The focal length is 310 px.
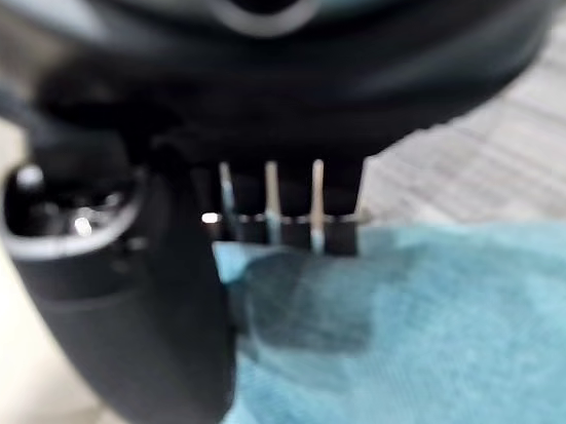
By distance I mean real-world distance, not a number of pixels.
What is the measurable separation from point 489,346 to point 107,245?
0.470ft

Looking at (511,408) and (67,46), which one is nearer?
(67,46)

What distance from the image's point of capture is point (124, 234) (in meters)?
0.063

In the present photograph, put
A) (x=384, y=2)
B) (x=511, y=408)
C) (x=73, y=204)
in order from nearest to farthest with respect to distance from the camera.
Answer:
(x=384, y=2) → (x=73, y=204) → (x=511, y=408)

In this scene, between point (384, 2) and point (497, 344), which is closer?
point (384, 2)

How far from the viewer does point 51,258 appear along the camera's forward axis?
0.062 metres

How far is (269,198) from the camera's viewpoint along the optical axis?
14.4 cm

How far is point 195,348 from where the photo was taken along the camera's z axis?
8.2cm

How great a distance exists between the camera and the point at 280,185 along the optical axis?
121 mm

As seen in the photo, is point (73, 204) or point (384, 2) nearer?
point (384, 2)

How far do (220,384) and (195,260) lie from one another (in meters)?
0.039

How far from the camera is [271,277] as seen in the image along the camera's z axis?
0.166 metres

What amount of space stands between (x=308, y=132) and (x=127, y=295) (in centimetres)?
5.3

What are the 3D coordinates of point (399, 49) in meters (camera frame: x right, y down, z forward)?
(0.018, -0.026, 0.050)

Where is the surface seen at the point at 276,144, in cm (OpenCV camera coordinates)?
(-0.1, -1.5, 7.1)

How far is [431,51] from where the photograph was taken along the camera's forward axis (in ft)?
0.166

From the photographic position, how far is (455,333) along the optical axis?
13.1 cm

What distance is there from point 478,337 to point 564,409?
3.5 centimetres

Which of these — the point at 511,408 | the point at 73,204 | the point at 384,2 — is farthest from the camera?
the point at 511,408

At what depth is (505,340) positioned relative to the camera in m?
0.124

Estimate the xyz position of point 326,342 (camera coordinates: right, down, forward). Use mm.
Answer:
(21, 63, 148)

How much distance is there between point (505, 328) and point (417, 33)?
0.131 metres

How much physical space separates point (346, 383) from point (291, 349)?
0.097 feet
